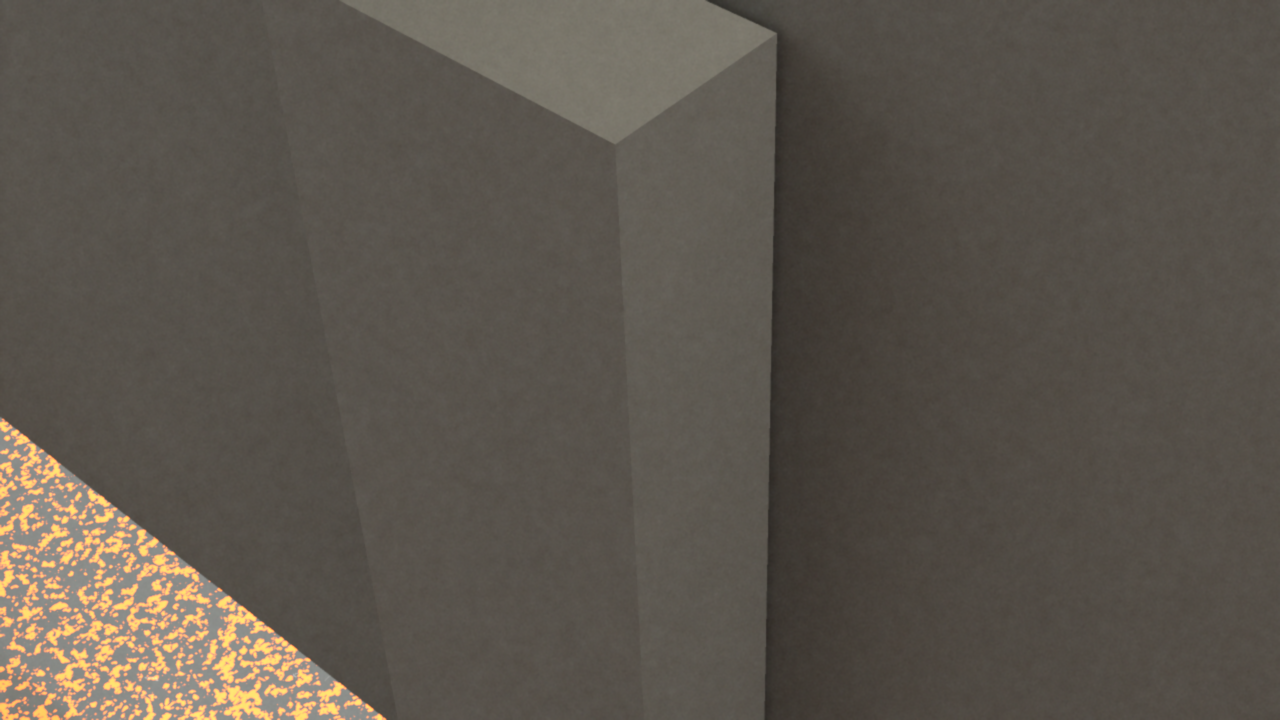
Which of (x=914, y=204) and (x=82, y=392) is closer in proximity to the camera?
(x=914, y=204)

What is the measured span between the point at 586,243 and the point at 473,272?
0.023 metres

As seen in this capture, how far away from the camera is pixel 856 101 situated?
0.677 ft

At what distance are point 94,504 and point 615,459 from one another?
0.353m

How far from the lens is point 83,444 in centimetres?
43.4

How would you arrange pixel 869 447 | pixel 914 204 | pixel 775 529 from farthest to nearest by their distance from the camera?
pixel 775 529
pixel 869 447
pixel 914 204

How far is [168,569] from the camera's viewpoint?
0.528m

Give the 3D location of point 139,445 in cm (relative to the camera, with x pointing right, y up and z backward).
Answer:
(-10.4, -1.8, -41.0)

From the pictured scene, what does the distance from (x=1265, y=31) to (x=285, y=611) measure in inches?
10.98

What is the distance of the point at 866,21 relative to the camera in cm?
19.9

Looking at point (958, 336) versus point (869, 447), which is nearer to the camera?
point (958, 336)

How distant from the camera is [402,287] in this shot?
23.9 centimetres

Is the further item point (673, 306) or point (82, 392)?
point (82, 392)

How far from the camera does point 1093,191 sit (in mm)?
190

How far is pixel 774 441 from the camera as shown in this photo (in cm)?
25.0

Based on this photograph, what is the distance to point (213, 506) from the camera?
0.400 metres

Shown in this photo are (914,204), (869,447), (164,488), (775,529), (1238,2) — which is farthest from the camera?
(164,488)

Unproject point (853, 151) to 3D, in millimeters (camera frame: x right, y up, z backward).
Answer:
(23, 22, -211)

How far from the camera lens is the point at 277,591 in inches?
15.77

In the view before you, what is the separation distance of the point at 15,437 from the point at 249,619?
10.4cm

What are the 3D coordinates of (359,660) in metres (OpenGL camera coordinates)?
(-0.055, -0.059, -0.390)

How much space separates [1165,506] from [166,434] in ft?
0.791

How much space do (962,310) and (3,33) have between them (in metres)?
0.204
